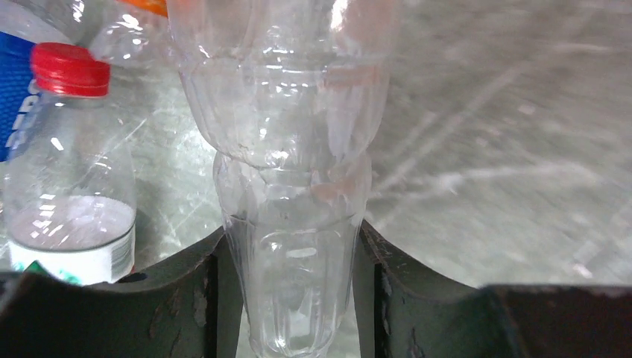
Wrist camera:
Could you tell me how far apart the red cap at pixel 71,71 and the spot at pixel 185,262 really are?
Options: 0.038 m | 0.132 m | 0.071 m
0.132 m
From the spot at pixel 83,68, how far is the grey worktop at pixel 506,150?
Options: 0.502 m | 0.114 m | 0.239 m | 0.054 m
0.239 m
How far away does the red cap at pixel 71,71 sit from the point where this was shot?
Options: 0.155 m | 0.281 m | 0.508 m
0.155 m
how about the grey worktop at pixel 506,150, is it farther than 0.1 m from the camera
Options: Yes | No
Yes
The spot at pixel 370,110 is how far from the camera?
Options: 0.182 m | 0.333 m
0.182 m
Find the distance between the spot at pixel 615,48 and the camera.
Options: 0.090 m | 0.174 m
0.174 m
